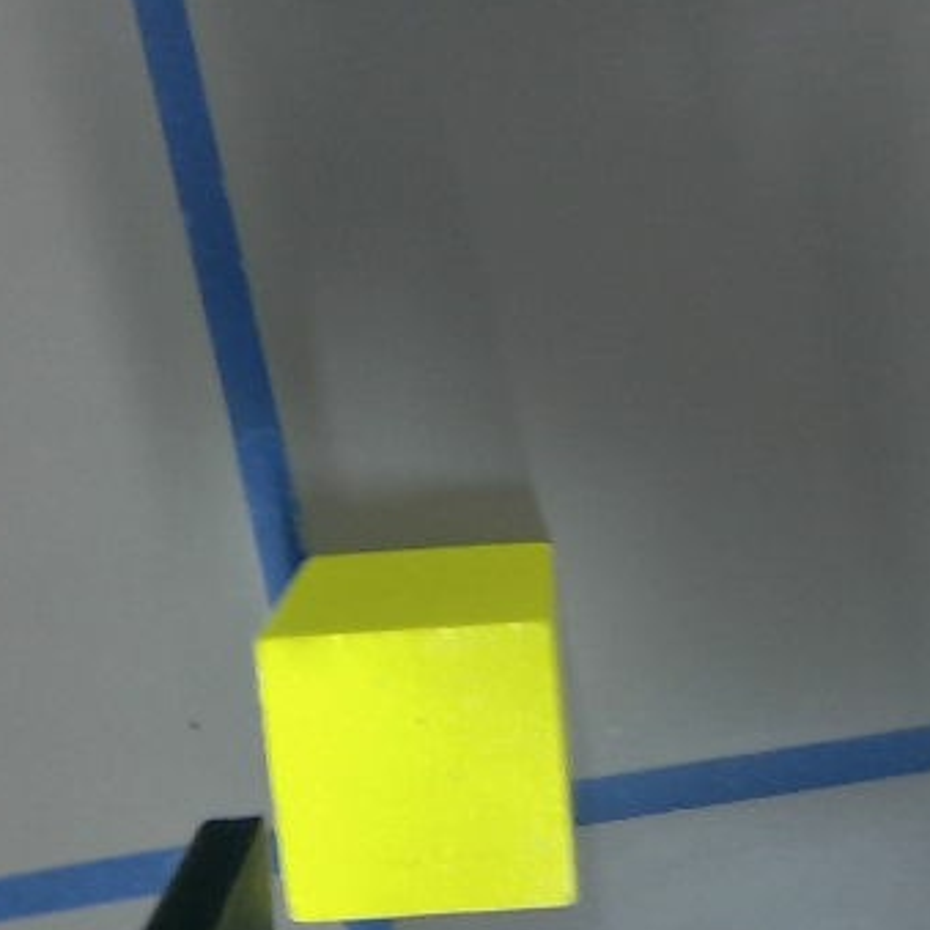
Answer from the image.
Q1. Hey, is the block at 404,662 within 1 in of your fingertips right now? (yes/no)
A1. no

